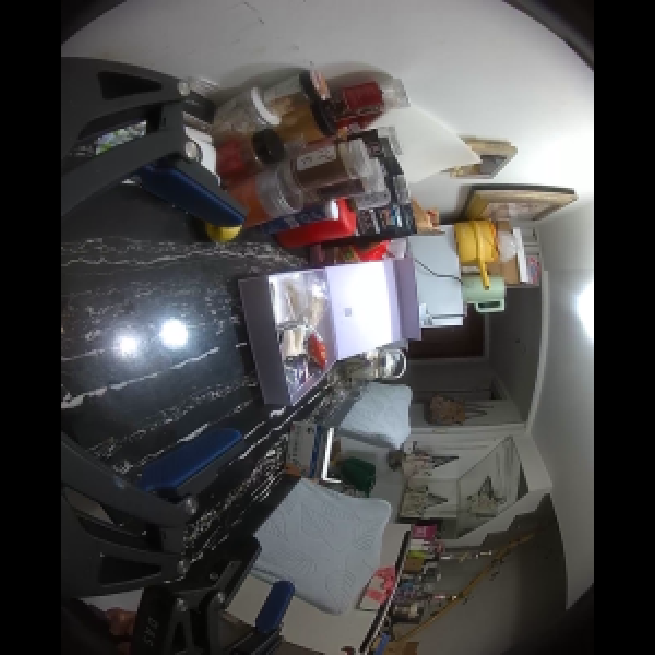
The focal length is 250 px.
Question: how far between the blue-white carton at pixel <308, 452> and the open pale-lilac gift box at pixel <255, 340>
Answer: about 255 mm

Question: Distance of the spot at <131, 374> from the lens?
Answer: about 216 mm

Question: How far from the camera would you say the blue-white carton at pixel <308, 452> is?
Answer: about 463 mm

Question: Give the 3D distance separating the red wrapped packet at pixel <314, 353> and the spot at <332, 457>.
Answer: about 2128 mm

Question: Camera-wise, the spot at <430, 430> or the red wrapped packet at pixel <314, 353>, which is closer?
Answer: the red wrapped packet at pixel <314, 353>

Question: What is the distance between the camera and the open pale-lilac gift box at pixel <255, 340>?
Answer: about 401 mm

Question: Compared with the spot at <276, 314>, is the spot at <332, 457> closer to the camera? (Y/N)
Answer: N

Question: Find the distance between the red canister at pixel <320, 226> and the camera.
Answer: about 442 mm

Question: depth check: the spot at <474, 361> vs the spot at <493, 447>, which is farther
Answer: the spot at <474, 361>

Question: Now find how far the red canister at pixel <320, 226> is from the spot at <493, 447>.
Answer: about 2391 mm

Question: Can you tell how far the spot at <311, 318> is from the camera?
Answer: about 511 mm

